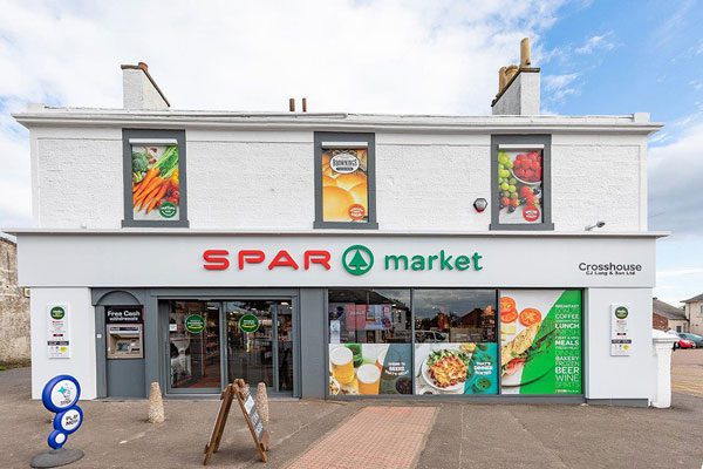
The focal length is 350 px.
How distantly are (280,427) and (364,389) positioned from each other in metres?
2.36

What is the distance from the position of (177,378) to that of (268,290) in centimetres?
306

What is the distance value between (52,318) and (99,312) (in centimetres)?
92

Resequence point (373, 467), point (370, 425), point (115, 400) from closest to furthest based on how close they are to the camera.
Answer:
point (373, 467) → point (370, 425) → point (115, 400)

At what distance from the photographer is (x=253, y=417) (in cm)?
514

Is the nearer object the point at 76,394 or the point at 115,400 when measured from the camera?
the point at 76,394

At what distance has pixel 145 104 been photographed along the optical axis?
8773 millimetres

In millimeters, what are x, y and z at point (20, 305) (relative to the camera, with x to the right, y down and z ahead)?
(-13534, 2898, 14414)

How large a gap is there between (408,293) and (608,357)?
4.75 meters

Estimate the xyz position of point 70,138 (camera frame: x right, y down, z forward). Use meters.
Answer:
(-6.39, -2.18, 8.03)

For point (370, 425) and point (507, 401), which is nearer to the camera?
point (370, 425)

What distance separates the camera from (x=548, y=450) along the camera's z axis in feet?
18.7

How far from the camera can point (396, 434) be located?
20.2 ft

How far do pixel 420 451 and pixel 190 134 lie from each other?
26.1 ft

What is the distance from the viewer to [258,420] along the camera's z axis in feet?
17.4

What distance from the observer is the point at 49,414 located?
277 inches

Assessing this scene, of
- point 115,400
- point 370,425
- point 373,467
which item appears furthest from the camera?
point 115,400

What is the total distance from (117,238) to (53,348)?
282 cm

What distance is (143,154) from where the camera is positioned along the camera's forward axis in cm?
820

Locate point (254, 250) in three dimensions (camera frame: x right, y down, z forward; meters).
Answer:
(-2.20, 0.36, 8.04)

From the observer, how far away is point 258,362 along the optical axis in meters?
8.42

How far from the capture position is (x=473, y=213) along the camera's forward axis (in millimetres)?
8320

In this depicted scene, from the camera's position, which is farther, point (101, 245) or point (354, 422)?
point (101, 245)
